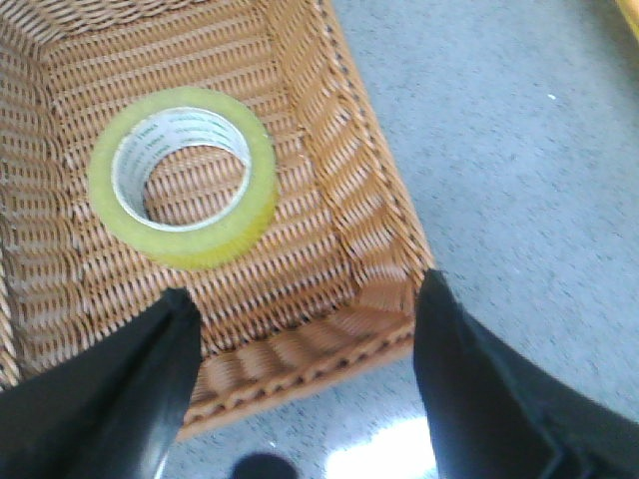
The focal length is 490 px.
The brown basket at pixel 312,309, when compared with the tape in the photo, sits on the right.
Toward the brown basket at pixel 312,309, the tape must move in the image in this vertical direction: down.
